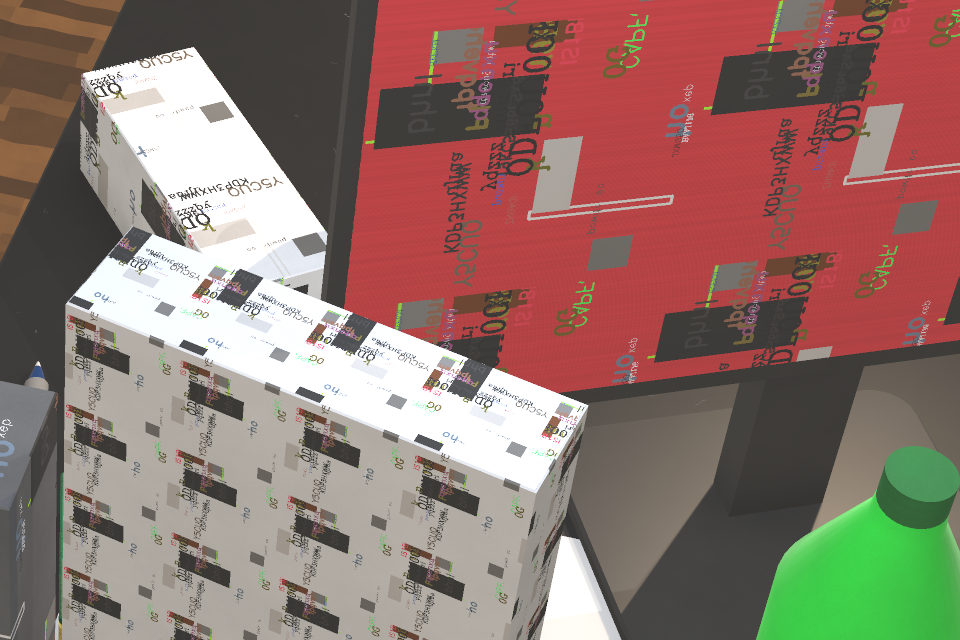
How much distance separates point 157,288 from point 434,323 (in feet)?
0.70

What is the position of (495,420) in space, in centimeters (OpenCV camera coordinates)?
(0.6, 3.9, 101.5)

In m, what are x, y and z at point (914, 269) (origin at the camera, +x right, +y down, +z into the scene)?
(0.216, -0.025, 1.303)

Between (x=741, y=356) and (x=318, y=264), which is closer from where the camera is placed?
(x=741, y=356)

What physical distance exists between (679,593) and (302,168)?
390mm

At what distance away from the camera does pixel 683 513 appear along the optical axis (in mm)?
1416

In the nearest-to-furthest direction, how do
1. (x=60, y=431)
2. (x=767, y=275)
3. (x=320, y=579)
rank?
(x=320, y=579)
(x=767, y=275)
(x=60, y=431)

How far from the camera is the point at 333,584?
1074 millimetres

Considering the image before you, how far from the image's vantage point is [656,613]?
4.471 ft

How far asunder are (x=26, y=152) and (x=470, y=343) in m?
1.79

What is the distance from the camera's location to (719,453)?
1.45 metres

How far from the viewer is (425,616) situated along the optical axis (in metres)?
1.06

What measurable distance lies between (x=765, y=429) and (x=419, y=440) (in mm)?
410

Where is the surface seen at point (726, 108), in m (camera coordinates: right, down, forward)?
(0.111, -0.096, 1.187)

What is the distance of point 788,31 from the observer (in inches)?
45.86

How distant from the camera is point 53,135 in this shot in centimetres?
297.8

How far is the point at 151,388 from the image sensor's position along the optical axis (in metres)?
1.04

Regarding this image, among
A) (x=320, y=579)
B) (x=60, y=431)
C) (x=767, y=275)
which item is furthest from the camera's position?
(x=60, y=431)

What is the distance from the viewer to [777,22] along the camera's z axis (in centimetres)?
115.9

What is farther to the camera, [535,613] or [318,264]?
[318,264]

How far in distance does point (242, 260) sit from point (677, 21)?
0.37 m

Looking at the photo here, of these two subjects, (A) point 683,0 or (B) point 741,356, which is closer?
(A) point 683,0

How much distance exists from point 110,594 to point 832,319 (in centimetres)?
39.6
